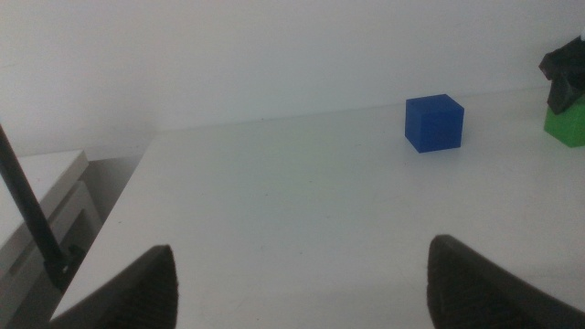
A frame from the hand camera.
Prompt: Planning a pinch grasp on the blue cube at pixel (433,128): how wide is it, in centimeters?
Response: 6.6 centimeters.

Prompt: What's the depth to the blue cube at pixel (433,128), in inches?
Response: 19.3 inches.

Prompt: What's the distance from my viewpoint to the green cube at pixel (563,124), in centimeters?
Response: 48.0 centimeters.

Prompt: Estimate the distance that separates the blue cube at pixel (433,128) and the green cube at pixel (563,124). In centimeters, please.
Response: 14.7 centimeters.

